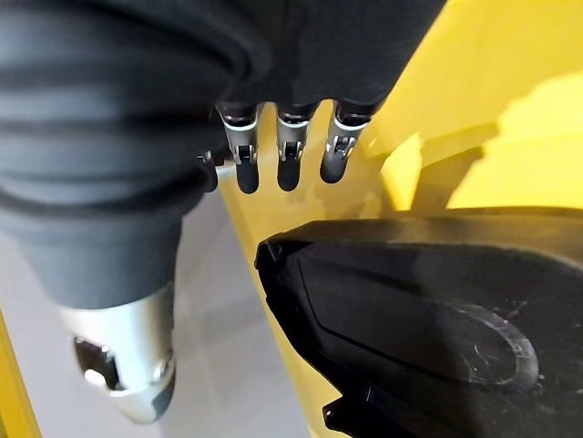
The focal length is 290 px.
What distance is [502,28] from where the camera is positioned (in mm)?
124

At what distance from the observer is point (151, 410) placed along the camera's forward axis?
82 mm

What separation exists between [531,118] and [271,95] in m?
0.12

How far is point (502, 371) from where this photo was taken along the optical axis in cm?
15.3

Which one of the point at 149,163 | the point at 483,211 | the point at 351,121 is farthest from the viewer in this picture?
the point at 483,211

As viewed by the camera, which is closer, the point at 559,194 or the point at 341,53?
the point at 341,53

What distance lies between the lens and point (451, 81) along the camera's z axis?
0.15 m

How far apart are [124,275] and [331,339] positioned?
0.28m

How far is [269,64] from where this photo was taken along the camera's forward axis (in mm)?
65

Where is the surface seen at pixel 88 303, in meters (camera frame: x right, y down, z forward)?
(-0.041, 0.015, 0.063)

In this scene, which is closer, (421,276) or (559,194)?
(559,194)

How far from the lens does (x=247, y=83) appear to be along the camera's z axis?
0.07 metres

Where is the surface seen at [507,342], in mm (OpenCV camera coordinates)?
(116, 55, 146)

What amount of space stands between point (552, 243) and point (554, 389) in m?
0.08

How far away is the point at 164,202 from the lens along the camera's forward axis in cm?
5.7

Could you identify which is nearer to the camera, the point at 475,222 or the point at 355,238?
the point at 475,222

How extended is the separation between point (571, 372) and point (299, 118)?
0.17m

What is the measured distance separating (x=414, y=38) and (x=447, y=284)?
0.450 ft

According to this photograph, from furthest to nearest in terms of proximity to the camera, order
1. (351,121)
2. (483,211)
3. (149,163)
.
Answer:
(483,211), (351,121), (149,163)

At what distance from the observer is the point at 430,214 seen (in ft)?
0.62

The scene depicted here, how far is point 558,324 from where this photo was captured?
123 millimetres

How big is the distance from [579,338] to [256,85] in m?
0.16

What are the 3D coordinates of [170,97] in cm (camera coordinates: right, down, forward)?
(-1.8, -2.3, 4.9)
